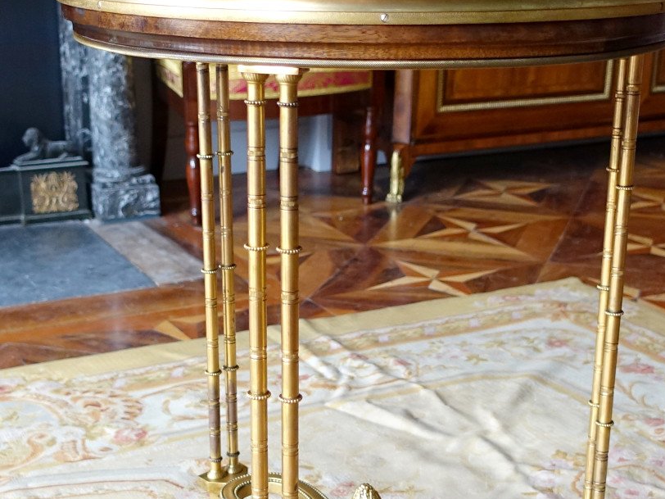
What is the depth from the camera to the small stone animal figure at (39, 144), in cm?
300.2
